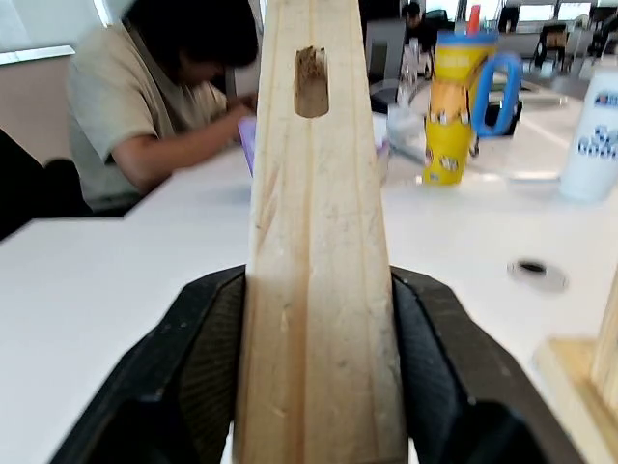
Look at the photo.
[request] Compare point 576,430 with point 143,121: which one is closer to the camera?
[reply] point 576,430
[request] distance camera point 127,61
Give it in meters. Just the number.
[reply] 0.646
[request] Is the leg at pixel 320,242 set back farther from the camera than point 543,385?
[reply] No.
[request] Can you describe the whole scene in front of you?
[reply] My black gripper fingers are holding a pale wooden bar with an oblong slot near its top, over a white table. Behind it on the left, a dark-haired person in a light short-sleeved shirt leans over the table, while a yellow tumbler with a blue handle and a white cup stand on the right. Part of another light wooden piece is at the right edge, and the background looks like an office with windows.
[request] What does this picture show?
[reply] A light wooden piece with a rounded slot is held upright between two black gripper fingers above a white table, with a person and some drinkware in the background.
